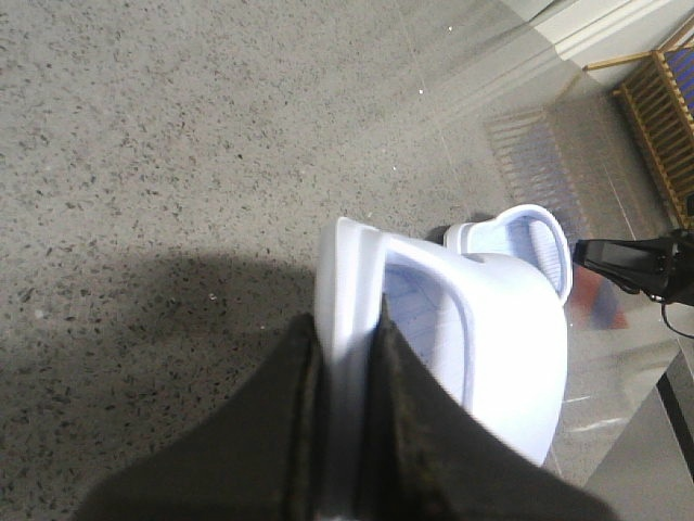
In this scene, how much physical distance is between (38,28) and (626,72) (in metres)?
1.159

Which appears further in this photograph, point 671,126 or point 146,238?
point 671,126

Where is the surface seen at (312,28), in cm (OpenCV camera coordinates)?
(-2.6, -15.2, 39.2)

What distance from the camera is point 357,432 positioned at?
11.1 cm

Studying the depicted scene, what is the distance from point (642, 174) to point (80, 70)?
1.136m

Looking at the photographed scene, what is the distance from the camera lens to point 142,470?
60 mm

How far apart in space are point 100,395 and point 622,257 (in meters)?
0.482

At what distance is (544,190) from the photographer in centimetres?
68.7

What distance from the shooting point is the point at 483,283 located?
0.559 feet

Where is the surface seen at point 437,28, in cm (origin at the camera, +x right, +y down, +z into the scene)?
(10.0, -23.3, 60.0)

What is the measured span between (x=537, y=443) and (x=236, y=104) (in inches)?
8.83

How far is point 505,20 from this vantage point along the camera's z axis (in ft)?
2.825

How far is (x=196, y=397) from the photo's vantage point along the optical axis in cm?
21.6

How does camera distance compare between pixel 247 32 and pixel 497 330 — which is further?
pixel 247 32

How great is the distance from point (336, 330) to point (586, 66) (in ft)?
3.788

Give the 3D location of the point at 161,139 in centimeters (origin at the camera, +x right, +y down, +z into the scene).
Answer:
(-8.7, -4.5, 24.9)

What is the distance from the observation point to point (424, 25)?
1.874 feet

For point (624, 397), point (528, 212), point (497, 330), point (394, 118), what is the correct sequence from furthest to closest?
point (624, 397) → point (528, 212) → point (394, 118) → point (497, 330)

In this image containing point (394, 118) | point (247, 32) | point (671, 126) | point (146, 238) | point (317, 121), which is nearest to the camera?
point (146, 238)

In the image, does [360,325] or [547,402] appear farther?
[547,402]

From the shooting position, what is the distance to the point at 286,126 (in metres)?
0.326

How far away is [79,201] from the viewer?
209 millimetres

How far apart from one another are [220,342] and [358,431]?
0.445 ft
